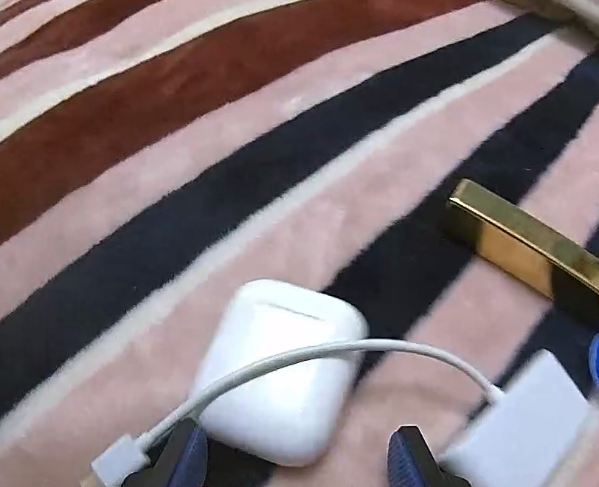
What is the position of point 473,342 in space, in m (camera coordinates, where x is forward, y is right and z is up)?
(0.142, 0.059, -0.032)

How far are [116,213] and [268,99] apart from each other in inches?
3.76

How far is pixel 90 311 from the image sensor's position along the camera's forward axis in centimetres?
14.3

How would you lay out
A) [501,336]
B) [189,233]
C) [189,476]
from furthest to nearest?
[189,233], [501,336], [189,476]

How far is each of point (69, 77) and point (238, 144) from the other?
135 mm

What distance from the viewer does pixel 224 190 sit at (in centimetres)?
17.9

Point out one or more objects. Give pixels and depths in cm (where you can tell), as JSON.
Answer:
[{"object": "white charger block", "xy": [512, 435], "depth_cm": 11.3}, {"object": "white cable", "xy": [174, 420]}, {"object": "gold bar-shaped box", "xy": [542, 253], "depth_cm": 15.0}, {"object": "white earbud case", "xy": [277, 412], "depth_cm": 11.3}]

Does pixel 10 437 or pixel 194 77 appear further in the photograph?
pixel 194 77

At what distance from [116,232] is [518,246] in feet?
0.491

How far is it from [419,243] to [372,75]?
0.118 m

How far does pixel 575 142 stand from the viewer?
0.718 ft

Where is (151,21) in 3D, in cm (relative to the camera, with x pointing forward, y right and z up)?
(28.4, -10.1, 16.2)

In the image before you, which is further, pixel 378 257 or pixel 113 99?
pixel 113 99

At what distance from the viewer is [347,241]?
0.166 m

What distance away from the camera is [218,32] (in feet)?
0.877

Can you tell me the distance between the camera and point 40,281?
0.149 m

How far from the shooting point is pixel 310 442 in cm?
11.1

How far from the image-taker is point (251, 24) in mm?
275
